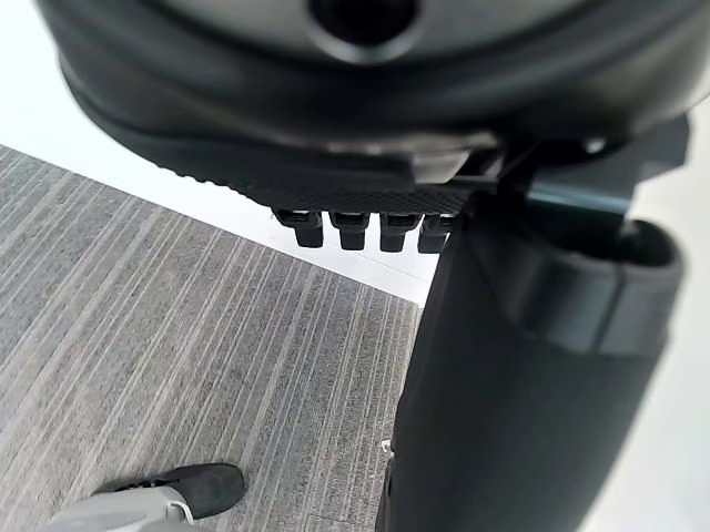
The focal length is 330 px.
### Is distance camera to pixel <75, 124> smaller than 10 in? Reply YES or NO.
NO.

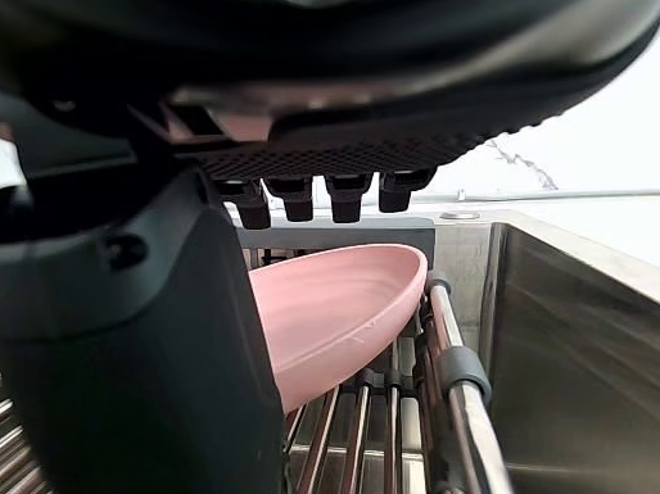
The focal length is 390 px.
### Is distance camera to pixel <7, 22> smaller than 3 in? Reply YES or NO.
YES.

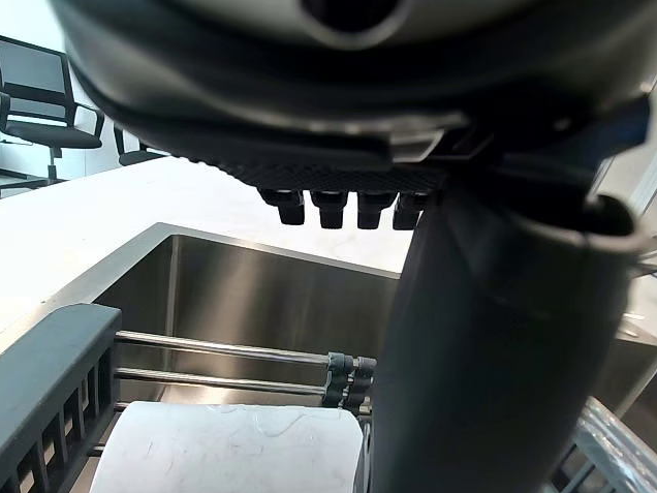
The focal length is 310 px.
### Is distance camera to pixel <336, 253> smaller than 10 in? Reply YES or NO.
NO.

